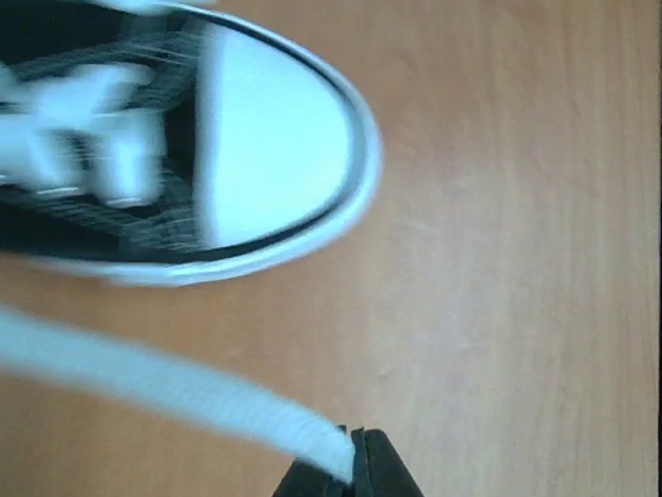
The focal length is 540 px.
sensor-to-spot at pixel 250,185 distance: 0.156 m
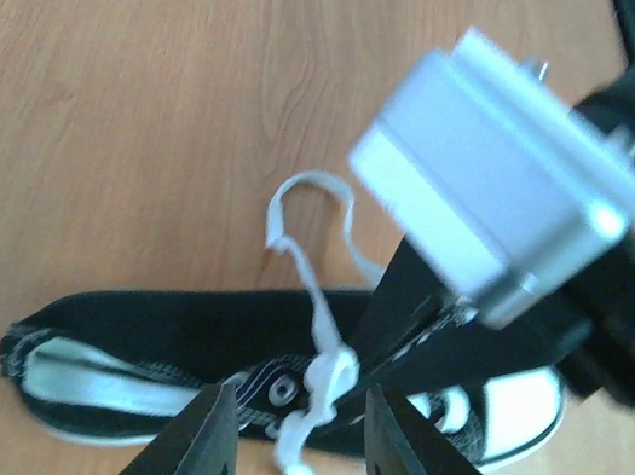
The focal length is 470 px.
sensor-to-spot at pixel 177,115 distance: 0.278 m
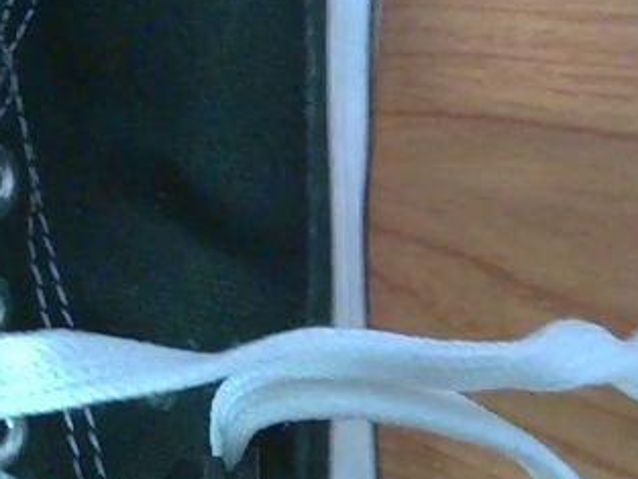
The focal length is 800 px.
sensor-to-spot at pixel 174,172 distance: 0.108 m
